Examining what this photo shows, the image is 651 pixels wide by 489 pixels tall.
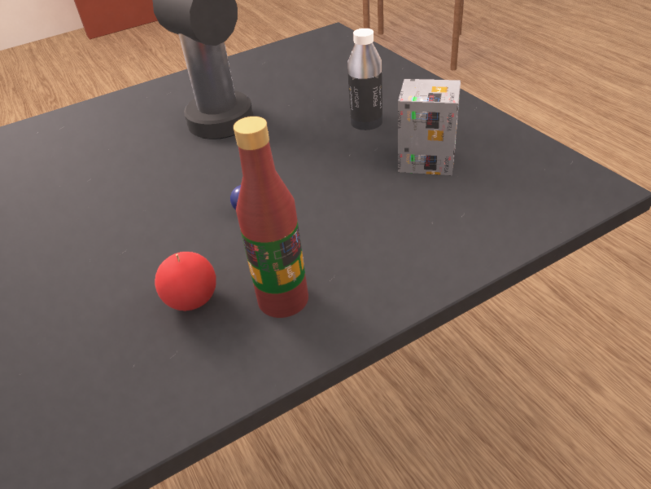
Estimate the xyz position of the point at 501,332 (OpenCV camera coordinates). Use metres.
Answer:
(0.439, 0.218, 1.422)

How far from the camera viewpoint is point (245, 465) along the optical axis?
1.214 metres

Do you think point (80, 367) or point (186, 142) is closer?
point (80, 367)

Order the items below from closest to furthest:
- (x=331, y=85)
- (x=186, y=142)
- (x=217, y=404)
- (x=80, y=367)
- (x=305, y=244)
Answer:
(x=217, y=404)
(x=80, y=367)
(x=305, y=244)
(x=186, y=142)
(x=331, y=85)

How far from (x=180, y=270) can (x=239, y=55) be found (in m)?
0.709

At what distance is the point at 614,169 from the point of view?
1.879 meters

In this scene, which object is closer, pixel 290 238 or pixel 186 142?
pixel 290 238

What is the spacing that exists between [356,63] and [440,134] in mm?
186

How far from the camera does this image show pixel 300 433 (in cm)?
125.9

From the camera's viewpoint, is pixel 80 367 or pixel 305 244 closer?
pixel 80 367

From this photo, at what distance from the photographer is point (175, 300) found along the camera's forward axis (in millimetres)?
632

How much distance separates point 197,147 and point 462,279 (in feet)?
1.636

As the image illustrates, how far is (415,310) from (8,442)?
436 mm

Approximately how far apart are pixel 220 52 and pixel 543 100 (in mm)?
1717

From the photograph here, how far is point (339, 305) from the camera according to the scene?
0.655 m

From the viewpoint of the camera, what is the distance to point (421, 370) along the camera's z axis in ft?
4.452

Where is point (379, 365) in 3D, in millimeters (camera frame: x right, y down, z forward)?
(131, 292, 1377)

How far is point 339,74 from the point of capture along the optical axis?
3.588 ft

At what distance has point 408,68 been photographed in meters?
1.091

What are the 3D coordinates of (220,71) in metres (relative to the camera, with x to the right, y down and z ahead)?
(-0.166, -0.274, 0.904)

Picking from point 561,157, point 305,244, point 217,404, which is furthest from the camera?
point 561,157

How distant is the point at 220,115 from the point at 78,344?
45.2cm

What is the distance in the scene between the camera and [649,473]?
1.133 meters
